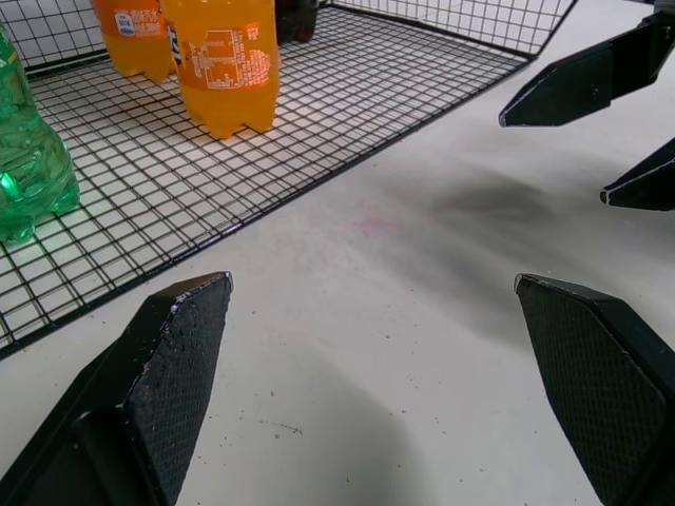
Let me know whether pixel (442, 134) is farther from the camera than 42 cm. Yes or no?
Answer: no
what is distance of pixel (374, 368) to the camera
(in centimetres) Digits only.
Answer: 15.2
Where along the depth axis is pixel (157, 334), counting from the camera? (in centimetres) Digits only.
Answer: 6.8
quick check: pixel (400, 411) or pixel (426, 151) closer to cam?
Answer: pixel (400, 411)
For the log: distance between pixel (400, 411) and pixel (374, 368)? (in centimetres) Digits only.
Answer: 1.8
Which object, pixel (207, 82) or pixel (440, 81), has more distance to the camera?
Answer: pixel (440, 81)
